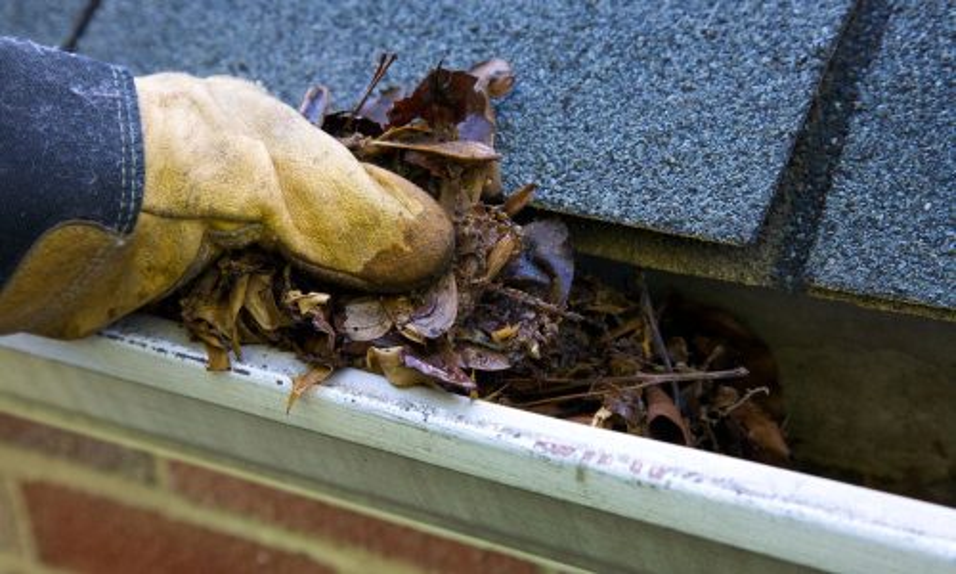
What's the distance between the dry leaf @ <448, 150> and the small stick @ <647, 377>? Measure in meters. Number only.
0.166
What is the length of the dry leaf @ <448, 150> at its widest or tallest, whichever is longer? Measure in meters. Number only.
0.072
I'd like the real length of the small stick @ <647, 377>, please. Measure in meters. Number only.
0.131
